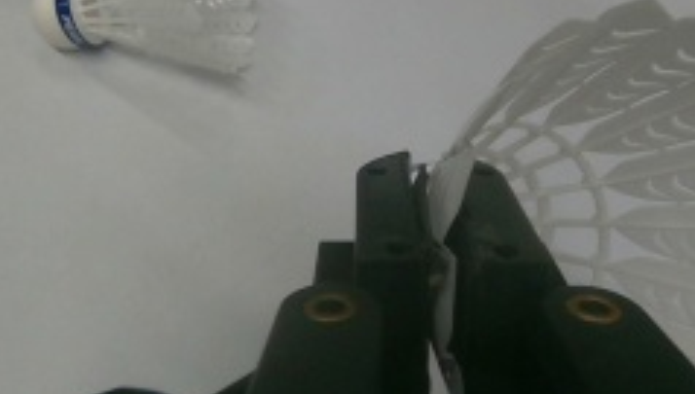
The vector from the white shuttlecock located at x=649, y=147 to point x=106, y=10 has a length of 7 inches.
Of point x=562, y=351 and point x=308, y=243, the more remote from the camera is point x=308, y=243.
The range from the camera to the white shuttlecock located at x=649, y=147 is 6 inches.
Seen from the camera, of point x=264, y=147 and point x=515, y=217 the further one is point x=264, y=147.
